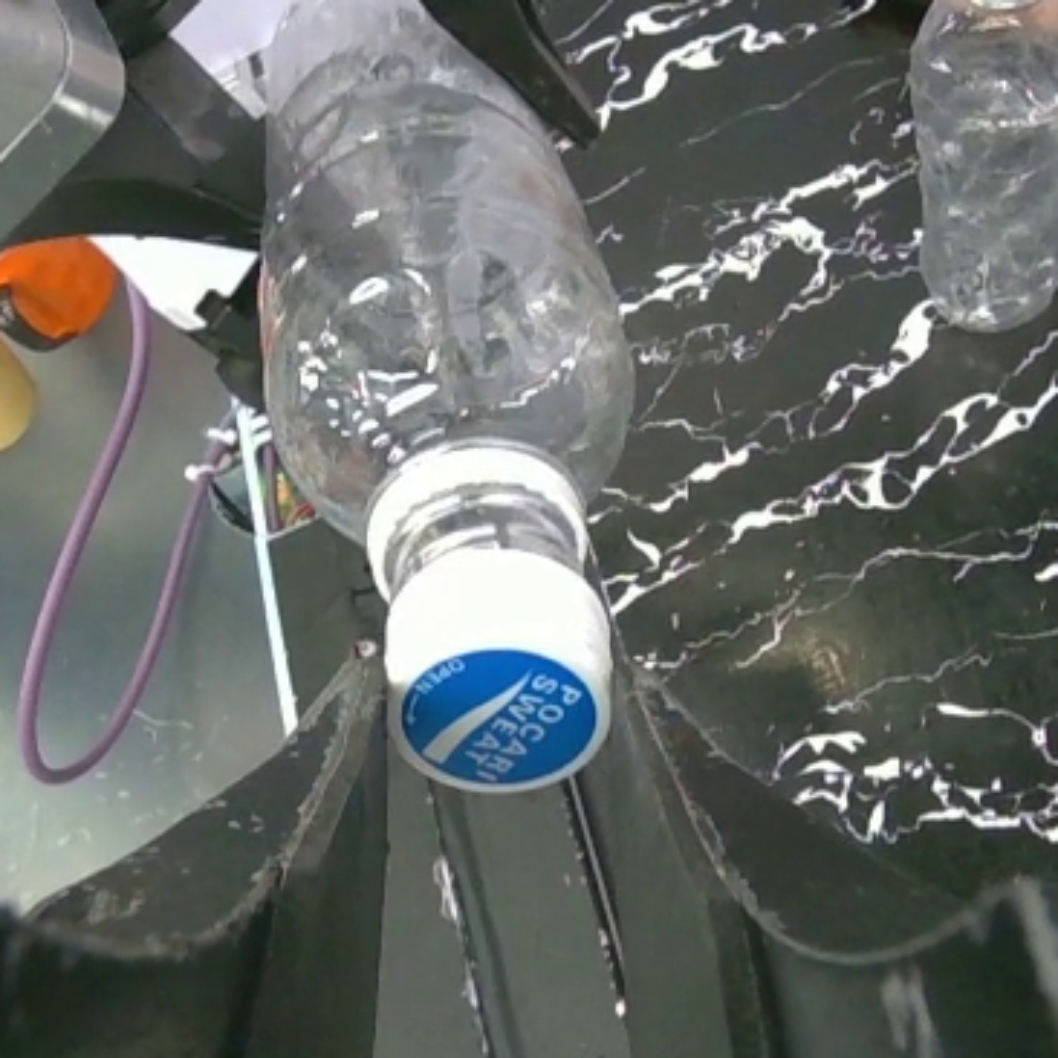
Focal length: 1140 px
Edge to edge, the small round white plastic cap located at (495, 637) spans 27 mm.
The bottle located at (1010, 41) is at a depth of 368 mm.
